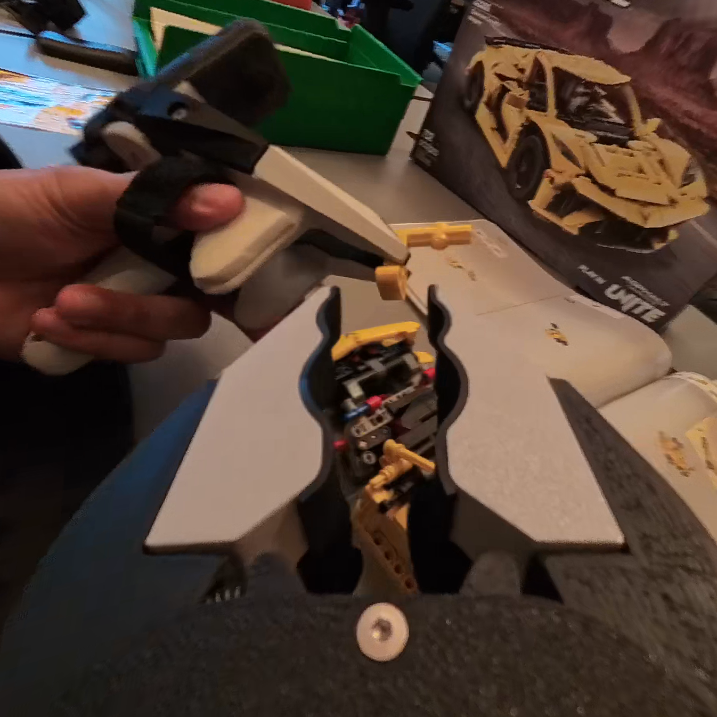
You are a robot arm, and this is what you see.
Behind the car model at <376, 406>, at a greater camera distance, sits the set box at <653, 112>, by 114mm.
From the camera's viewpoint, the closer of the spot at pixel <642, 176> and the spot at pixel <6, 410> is the spot at pixel <6, 410>.
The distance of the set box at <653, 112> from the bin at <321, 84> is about 332mm.
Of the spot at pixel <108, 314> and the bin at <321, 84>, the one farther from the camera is the bin at <321, 84>.
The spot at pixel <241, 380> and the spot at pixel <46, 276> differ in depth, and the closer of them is the spot at pixel <241, 380>.
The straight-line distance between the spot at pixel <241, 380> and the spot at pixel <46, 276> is 142mm.
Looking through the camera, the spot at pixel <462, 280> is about 404mm away.
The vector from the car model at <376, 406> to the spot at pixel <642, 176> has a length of 351mm.
